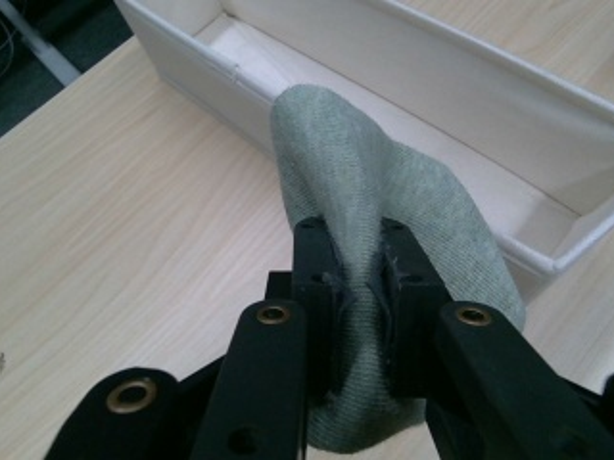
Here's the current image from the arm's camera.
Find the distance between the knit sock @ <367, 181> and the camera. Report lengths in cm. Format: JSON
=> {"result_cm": 10.8}
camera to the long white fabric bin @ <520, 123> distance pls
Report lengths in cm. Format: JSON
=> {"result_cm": 26.2}
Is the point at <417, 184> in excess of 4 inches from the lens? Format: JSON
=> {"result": true}
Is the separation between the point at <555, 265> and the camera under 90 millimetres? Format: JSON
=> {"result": false}
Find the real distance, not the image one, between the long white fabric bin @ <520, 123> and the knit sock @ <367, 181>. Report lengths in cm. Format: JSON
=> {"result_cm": 20.3}
